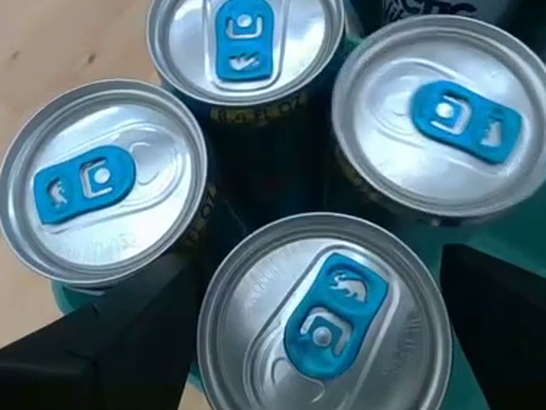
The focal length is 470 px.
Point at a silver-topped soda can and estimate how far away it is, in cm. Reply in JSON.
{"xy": [110, 198], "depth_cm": 10.6}
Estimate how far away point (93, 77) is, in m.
0.28
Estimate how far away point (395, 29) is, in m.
0.12
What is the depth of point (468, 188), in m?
0.10
